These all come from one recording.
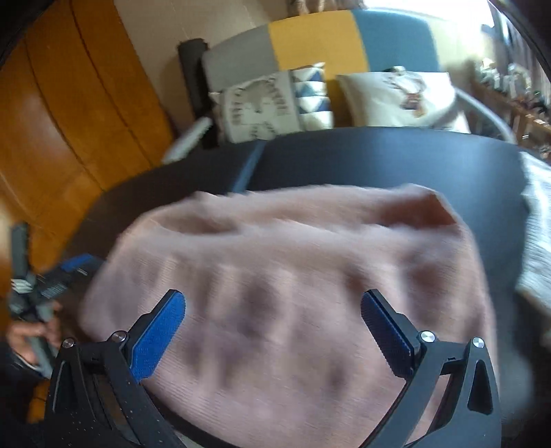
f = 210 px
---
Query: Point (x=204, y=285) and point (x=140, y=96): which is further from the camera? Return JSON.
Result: {"answer": "point (x=140, y=96)"}
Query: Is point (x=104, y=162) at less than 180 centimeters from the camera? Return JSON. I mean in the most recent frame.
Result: {"answer": true}
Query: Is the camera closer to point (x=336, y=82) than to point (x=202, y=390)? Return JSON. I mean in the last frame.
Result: {"answer": false}
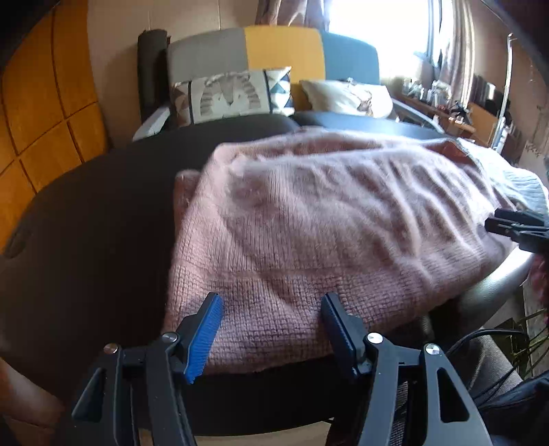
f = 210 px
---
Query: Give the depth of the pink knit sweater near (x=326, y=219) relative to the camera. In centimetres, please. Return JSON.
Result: {"answer_cm": 15}
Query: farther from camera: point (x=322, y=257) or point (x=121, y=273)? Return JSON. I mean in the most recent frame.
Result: {"answer": "point (x=121, y=273)"}
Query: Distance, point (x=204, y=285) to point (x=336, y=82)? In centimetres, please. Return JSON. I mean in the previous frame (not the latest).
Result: {"answer_cm": 89}
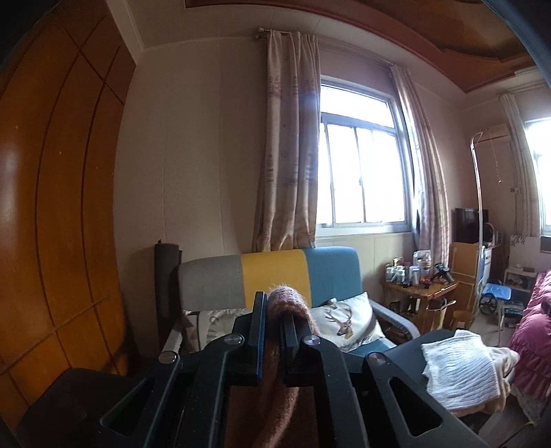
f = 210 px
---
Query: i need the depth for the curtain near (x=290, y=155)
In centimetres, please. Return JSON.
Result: {"answer_cm": 125}
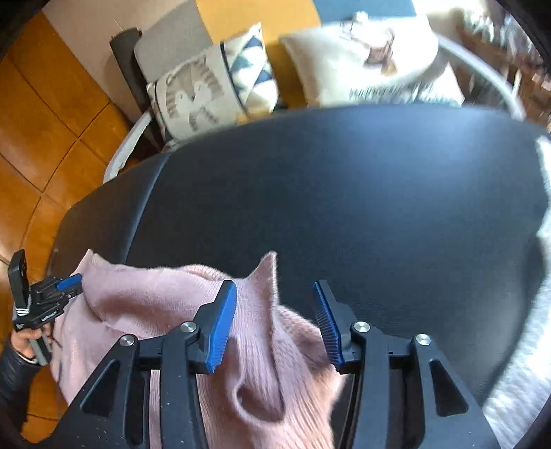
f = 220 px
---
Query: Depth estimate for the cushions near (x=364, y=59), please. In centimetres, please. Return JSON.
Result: {"answer_cm": 41}
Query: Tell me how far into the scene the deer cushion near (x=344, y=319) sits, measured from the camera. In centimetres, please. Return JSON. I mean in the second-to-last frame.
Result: {"answer_cm": 105}
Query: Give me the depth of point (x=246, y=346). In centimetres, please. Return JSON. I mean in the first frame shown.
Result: {"answer_cm": 14}
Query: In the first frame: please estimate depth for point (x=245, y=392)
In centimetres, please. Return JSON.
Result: {"answer_cm": 12}
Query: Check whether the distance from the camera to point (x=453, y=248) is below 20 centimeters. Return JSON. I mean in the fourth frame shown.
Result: {"answer": true}
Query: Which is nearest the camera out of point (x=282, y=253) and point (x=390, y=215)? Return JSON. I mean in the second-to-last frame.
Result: {"answer": "point (x=282, y=253)"}
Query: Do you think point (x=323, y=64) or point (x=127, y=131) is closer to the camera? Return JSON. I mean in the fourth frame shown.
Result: {"answer": "point (x=323, y=64)"}
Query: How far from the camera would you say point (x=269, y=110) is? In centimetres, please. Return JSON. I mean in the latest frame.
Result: {"answer_cm": 63}
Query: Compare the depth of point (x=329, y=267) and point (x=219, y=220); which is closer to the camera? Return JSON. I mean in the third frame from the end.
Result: {"answer": "point (x=329, y=267)"}
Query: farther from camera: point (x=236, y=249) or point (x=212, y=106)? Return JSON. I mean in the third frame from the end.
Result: {"answer": "point (x=212, y=106)"}
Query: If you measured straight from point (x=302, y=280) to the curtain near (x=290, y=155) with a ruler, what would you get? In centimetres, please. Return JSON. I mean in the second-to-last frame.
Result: {"answer_cm": 76}
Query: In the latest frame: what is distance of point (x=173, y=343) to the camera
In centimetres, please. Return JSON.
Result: {"answer_cm": 6}
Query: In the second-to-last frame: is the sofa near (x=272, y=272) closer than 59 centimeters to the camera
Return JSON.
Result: {"answer": false}
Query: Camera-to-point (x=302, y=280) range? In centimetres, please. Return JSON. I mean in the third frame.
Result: {"answer_cm": 120}
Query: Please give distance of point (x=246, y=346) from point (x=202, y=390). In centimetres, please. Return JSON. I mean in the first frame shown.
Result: {"answer_cm": 5}
